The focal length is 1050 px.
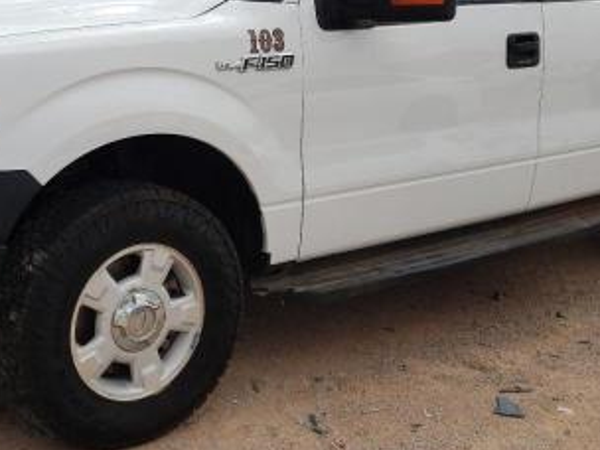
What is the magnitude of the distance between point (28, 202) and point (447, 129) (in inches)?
67.1

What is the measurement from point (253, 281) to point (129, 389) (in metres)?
0.63

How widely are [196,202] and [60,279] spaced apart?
0.57 metres

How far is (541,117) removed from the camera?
4.30m

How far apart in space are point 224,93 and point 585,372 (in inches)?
75.9

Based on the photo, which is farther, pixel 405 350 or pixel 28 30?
pixel 405 350

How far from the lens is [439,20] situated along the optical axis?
11.8 ft

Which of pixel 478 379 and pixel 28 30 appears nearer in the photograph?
pixel 28 30

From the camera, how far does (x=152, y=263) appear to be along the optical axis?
10.2 ft

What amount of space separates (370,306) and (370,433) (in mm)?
1243

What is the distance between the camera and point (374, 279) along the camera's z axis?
370 centimetres

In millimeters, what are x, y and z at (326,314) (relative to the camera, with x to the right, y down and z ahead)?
(113, 388, 4598)

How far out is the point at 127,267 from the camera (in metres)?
3.13

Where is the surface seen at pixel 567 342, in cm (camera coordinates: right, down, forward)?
(111, 49, 452)

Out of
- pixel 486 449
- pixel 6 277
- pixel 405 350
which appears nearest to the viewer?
pixel 6 277

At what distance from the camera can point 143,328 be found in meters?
3.12

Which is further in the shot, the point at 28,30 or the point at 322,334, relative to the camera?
the point at 322,334

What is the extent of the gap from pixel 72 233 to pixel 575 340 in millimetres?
2479

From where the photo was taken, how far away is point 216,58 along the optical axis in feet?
10.4

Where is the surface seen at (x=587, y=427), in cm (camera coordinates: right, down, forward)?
(97, 69, 370)

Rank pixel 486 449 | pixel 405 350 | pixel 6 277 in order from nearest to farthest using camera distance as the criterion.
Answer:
1. pixel 6 277
2. pixel 486 449
3. pixel 405 350

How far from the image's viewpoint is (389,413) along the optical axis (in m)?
3.68

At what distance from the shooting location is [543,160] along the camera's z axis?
4.37 metres
